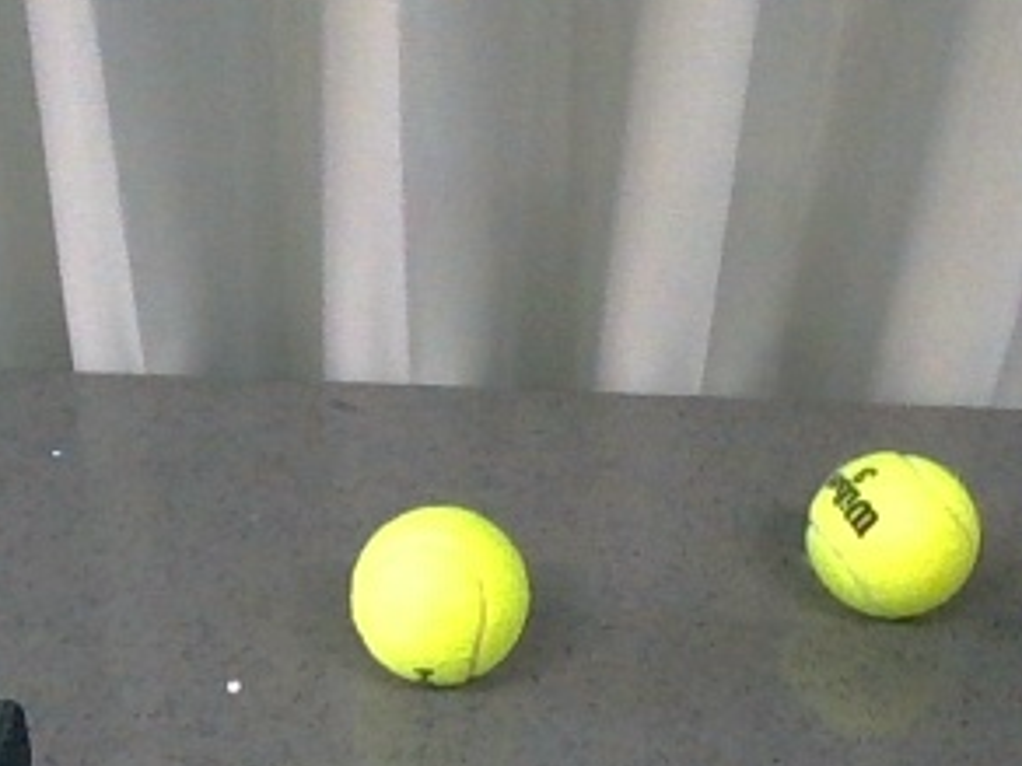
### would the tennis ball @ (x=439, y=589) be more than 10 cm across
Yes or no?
no

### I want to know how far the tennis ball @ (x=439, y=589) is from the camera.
50.7 cm

